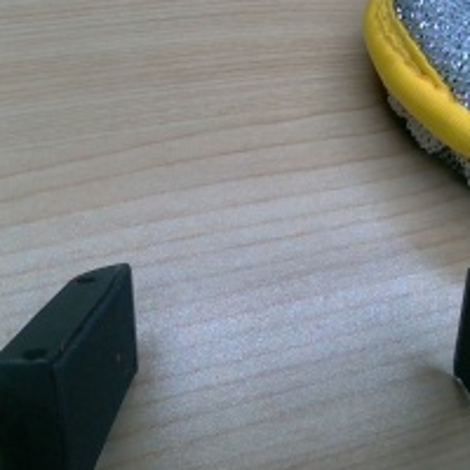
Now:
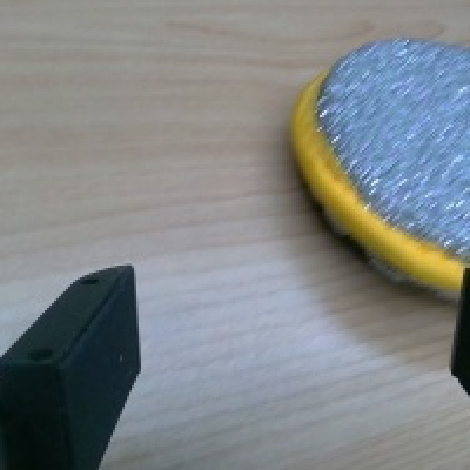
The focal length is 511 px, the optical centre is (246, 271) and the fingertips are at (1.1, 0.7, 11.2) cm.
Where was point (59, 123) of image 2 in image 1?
[96, 49]
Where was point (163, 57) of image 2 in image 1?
out of view
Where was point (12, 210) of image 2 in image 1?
[42, 143]
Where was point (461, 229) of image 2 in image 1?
out of view
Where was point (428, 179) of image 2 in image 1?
out of view
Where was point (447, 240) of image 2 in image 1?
out of view
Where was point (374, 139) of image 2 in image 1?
out of view
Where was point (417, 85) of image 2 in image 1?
out of view
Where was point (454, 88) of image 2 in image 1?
out of view
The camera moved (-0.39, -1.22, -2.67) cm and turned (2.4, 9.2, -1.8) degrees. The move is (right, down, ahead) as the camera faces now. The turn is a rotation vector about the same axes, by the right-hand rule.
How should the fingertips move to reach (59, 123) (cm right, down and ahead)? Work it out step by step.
In image 1: (96, 49)
Lens distortion: small
Without the rotation = (96, 49) rotated by (-2.4, -9.2, 1.8) degrees = (13, 55)
Shift in y = 55 - 123 = -68 px
Pixels from centre = 55 - 271 = -216 px
Depth = (focal length * move down - pixels from centre * move ahead) / shift = (511 * (-1.22) - (-216) * (-2.67)) / (-68) = (-623.42 - 576.72) / (-68) = -1200.14 / (-68) = 17.6 cm
Right of the camera = (x - centre x) * depth / focal length = (59 - 246) * 17.6 / 511 = -6.4 cm
Down from the camera = (y - centre y) * depth / focal length = (123 - 271) * 17.6 / 511 = -5.1 cm
Offset = (right, down, depth) - fingertips = (-6.4, -5.1, 17.6) - (1.1, 0.7, 11.2) = (-7.5, -5.8, 6.4) cm
Between the fingers? no
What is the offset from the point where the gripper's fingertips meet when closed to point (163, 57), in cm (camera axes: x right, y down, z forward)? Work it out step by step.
In image 1: out of view, so can't triangulate
Estimated depth: about 20.4 cm
Right of the camera = (x - centre x) * depth / focal length = (163 - 246) * 20.4 / 511 = -3.3 cm
Down from the camera = (y - centre y) * depth / focal length = (57 - 271) * 20.4 / 511 = -8.5 cm
Offset = (right, down, depth) - fingertips = (-3.3, -8.5, 20.4) - (1.1, 0.7, 11.2) = (-4.4, -9.2, 9.2) cm
Between the fingers? no
